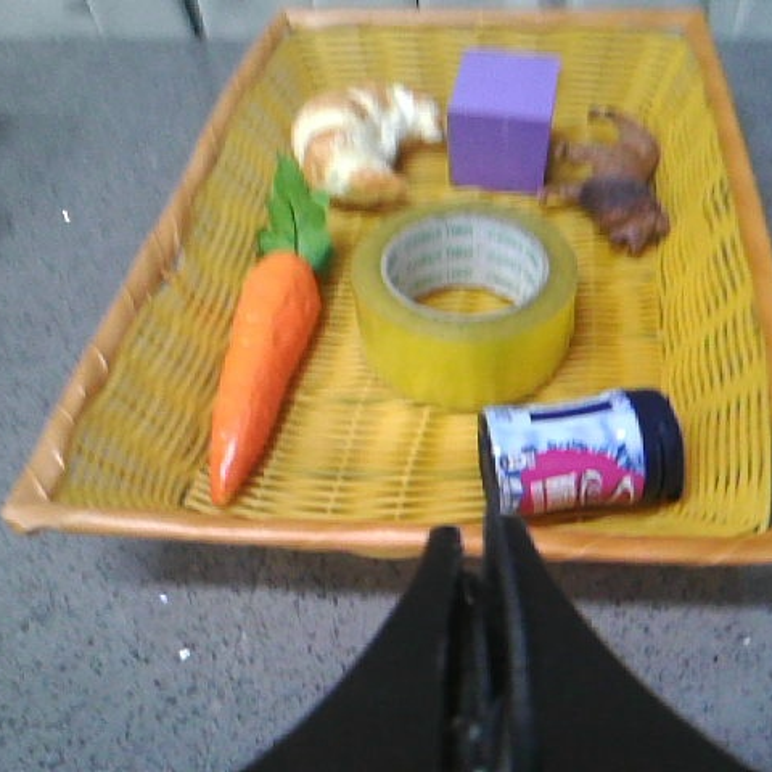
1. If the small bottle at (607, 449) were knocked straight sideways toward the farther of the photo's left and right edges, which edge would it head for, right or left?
Left
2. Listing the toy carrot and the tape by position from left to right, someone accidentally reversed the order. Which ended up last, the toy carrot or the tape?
The toy carrot
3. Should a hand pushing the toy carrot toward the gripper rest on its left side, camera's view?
Yes
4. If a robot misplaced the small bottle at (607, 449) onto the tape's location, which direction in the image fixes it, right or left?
Right
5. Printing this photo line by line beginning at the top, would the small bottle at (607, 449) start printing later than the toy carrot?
Yes
